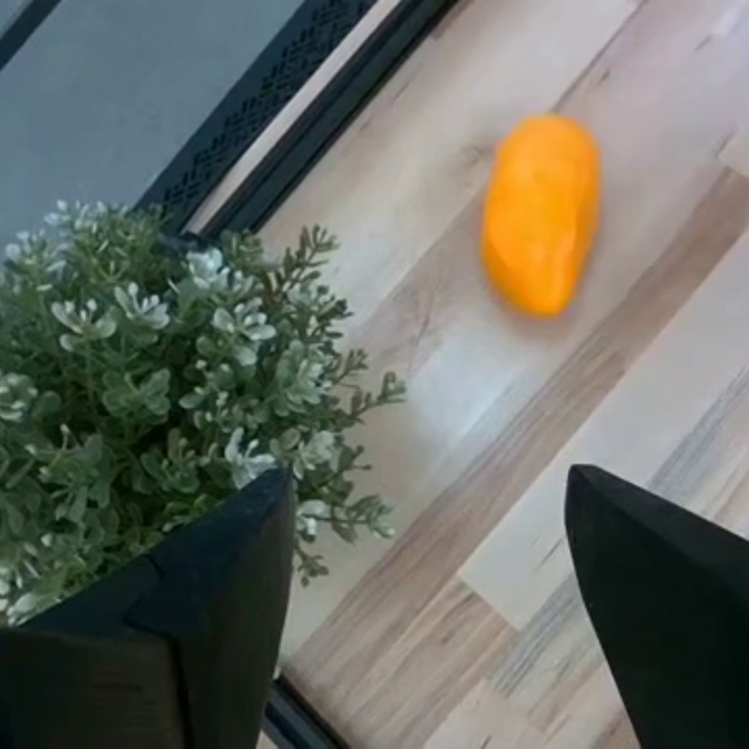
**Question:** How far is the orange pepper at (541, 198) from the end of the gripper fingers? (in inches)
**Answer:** 10.6 in

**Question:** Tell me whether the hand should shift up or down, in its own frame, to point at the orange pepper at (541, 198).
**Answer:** Up

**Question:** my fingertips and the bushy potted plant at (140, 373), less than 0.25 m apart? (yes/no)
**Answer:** Yes

